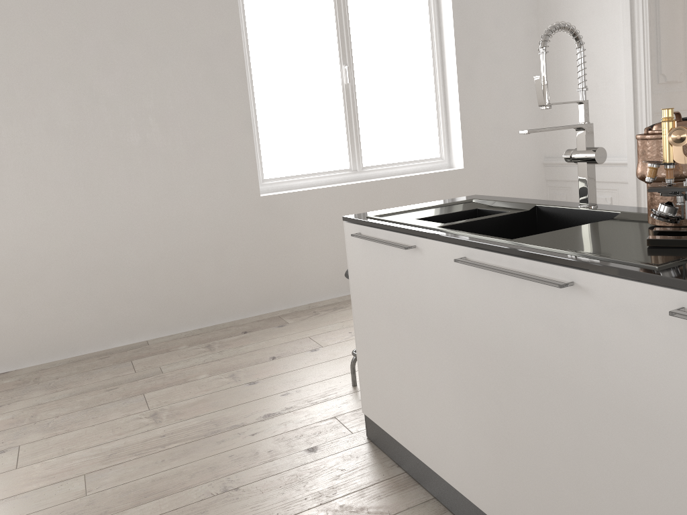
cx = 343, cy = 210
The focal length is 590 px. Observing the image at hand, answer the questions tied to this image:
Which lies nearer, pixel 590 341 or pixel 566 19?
pixel 590 341

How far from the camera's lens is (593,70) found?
465 cm

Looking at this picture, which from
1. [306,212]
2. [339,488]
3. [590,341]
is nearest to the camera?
[590,341]

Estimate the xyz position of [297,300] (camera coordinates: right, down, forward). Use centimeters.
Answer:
(-33, 66, 431)

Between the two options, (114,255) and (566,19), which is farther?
(566,19)

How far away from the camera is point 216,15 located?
3910 millimetres

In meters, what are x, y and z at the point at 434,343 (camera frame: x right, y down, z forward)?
(0.27, 0.40, 1.78)

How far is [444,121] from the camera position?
16.2 ft

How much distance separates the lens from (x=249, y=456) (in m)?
2.28

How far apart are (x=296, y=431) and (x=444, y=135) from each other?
311 centimetres

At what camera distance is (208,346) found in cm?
360

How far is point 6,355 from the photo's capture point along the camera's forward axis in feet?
11.6

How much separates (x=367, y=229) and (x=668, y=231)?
38.4 inches

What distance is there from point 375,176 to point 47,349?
259 cm

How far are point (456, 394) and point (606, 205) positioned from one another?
30.3 inches

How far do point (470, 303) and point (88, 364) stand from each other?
8.97ft

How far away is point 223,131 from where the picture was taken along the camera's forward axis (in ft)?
13.1

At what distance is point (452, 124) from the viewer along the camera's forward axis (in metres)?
4.91

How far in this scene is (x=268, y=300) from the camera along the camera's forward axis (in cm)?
421

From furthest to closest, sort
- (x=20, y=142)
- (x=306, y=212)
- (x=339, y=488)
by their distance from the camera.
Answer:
(x=306, y=212)
(x=20, y=142)
(x=339, y=488)

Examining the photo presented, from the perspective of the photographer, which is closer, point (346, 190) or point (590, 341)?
point (590, 341)

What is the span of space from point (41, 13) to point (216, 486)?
286 cm

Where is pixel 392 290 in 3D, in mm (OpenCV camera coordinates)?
(162, 268, 1971)
